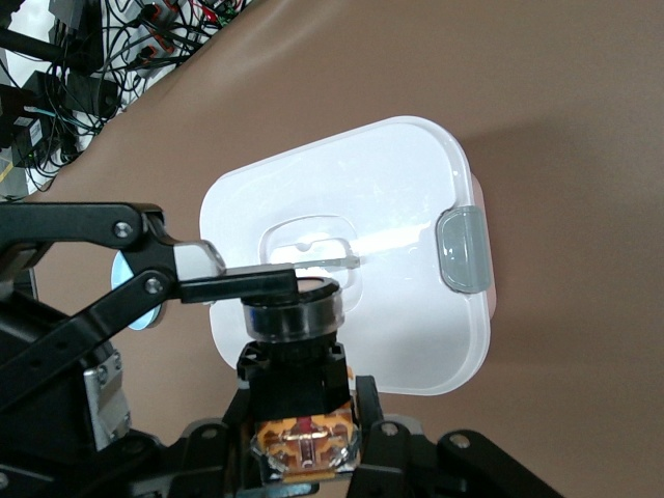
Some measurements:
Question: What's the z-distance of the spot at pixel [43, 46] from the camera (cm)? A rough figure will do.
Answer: ~96 cm

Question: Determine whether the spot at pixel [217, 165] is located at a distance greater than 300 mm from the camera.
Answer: Yes

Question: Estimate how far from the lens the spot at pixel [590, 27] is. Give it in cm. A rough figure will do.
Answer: ~38 cm

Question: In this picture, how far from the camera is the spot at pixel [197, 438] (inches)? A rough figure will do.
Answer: ~4 in

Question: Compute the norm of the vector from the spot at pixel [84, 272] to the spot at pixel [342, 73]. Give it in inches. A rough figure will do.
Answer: ~34 in

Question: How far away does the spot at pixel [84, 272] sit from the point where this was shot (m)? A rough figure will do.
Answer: ~1.02 m

